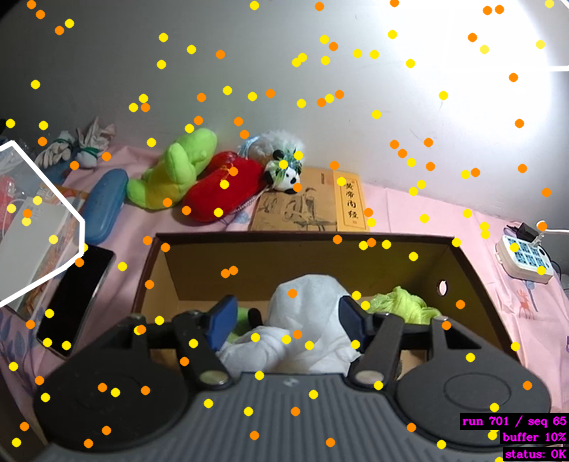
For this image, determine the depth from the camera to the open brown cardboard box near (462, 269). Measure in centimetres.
25.9
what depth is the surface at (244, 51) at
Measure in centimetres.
37.5
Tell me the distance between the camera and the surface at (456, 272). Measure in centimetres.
27.0
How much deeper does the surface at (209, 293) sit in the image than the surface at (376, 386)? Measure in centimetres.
22.7
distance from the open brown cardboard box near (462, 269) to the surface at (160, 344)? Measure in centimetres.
30.0
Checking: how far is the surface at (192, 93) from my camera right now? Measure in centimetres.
42.9
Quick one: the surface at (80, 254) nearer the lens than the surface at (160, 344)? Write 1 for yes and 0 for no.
0
